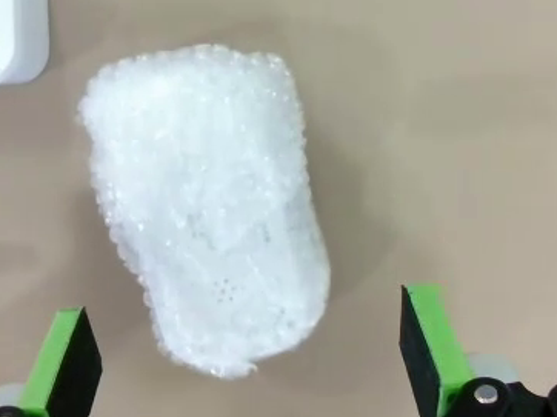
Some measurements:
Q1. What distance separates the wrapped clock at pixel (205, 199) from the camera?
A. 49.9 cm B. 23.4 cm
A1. B

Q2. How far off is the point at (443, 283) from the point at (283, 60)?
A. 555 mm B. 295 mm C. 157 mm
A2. C

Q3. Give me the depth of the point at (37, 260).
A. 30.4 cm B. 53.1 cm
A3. A

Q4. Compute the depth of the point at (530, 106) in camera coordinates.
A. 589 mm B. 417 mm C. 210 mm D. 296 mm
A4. D

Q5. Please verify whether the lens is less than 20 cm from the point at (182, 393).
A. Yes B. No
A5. B

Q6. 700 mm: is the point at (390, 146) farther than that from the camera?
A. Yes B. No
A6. B

